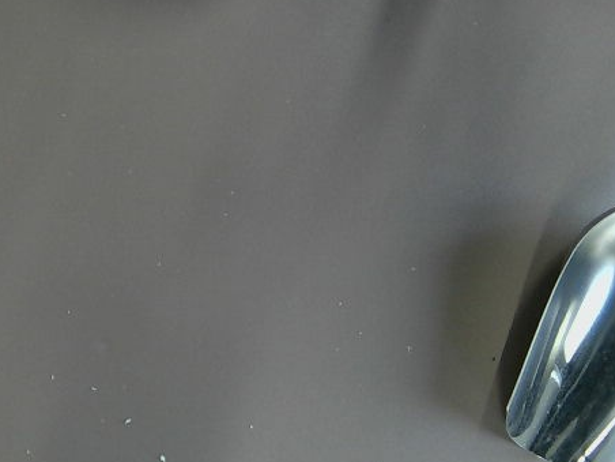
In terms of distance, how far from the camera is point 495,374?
1.124 feet

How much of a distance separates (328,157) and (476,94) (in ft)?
0.29

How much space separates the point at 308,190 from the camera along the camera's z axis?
0.34 metres

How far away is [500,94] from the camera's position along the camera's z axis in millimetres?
354

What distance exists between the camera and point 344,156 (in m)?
0.34

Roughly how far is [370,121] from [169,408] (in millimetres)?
188

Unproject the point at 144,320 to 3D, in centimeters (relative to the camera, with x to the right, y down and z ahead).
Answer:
(-8.6, 4.8, 33.0)

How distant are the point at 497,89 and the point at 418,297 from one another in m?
0.12

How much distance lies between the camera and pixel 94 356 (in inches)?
12.87

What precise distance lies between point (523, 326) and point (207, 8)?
0.801 ft

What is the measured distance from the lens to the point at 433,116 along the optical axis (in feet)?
1.15

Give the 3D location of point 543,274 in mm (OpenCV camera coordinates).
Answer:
(128, 24, 349)

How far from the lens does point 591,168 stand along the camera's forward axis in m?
0.35

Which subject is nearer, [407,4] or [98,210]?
[98,210]

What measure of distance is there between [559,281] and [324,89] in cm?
15.7

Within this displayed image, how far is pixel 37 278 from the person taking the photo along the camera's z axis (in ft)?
1.07

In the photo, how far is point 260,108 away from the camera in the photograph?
0.34 m

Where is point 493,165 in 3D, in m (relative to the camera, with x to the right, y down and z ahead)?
(0.101, -0.036, 0.351)

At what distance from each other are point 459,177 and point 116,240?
18.9 centimetres

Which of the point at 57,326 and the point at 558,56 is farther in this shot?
the point at 558,56

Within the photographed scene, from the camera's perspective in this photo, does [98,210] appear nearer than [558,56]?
Yes
